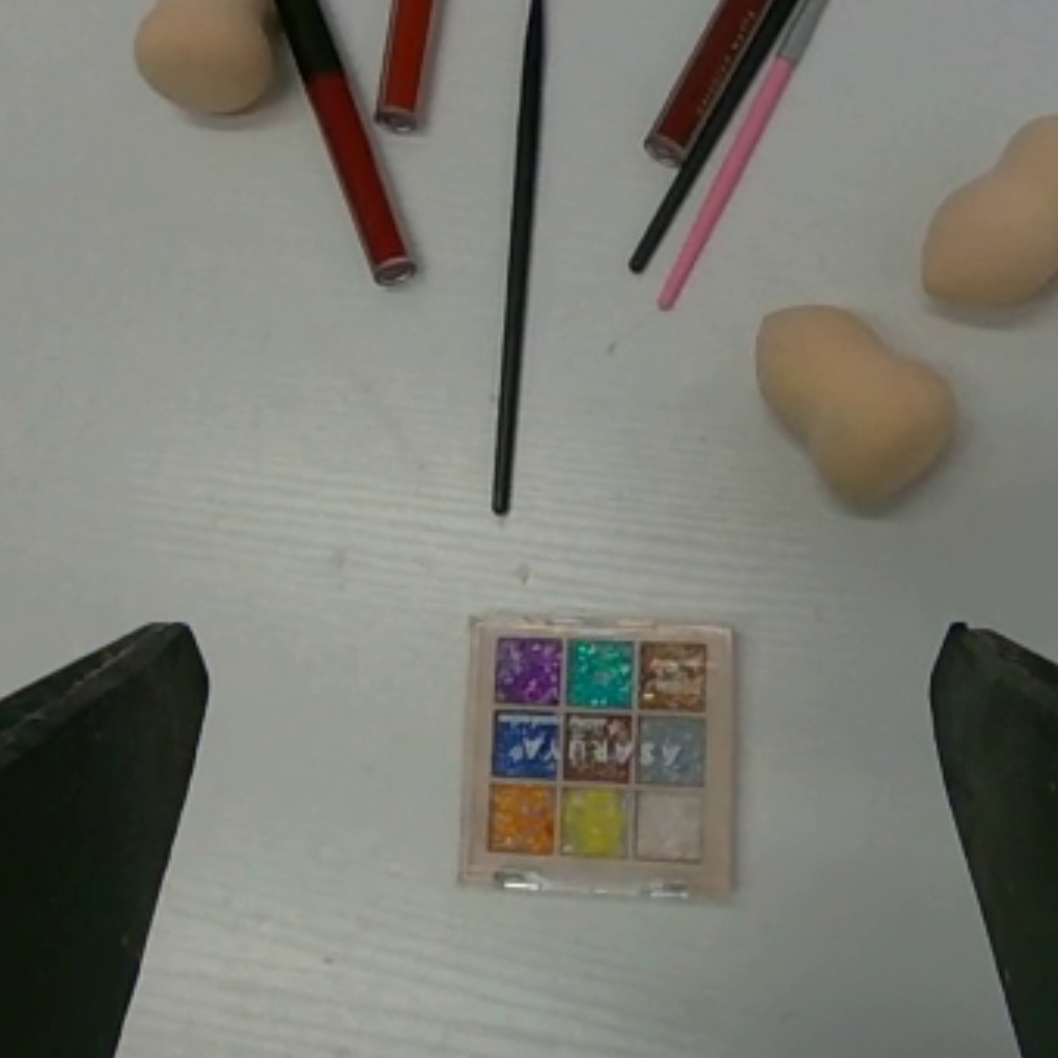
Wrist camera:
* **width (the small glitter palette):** 0.069 meters.
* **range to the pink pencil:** 0.352 meters.
